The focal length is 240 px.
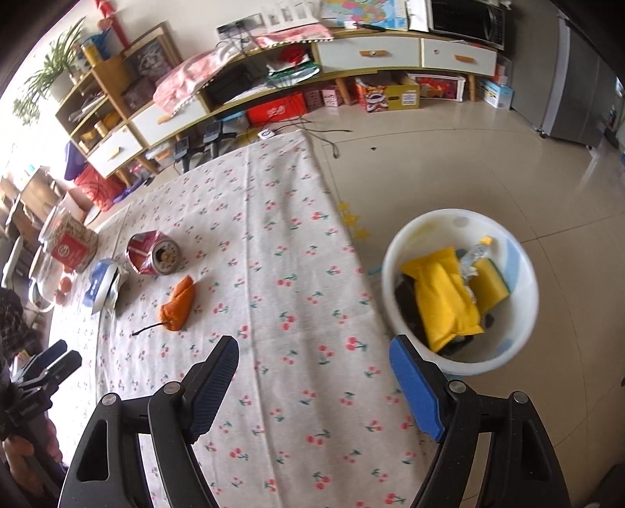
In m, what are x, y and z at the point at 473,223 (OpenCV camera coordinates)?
(0.199, -0.042, 0.251)

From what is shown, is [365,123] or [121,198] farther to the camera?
[121,198]

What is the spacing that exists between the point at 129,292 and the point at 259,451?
0.983ft

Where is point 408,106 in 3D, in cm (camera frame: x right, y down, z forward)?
(45.0, -71.9, 93.8)

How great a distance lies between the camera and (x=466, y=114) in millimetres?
897

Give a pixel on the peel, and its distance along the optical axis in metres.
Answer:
(180, 303), 0.238 metres

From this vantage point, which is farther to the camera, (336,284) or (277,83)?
(277,83)

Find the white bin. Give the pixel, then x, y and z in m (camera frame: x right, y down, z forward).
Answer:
(462, 289), at (0.158, 0.035, 0.217)

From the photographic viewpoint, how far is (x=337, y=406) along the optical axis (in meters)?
0.172

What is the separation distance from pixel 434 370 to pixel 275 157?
36.0 cm

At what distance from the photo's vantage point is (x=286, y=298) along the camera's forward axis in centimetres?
23.2

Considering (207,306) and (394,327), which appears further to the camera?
(207,306)

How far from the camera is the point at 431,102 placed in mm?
986

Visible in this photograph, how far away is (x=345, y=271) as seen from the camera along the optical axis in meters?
0.239

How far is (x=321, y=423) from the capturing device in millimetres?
165

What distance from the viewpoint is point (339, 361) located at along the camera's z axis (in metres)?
0.195

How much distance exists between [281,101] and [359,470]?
1280 mm

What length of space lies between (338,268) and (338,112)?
1054mm

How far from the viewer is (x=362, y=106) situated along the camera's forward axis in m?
1.023
